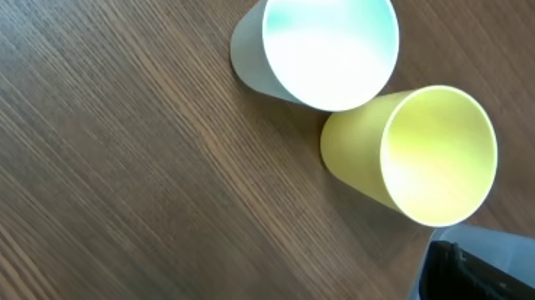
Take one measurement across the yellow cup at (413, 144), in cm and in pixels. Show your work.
Real size ≈ 7.3 cm
Endpoints: (382, 203), (445, 86)
Apparent size = sqrt((445 - 382)^2 + (203 - 86)^2) = 133 px
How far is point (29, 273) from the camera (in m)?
0.278
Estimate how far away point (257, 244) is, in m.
0.315
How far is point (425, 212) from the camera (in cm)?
26.1
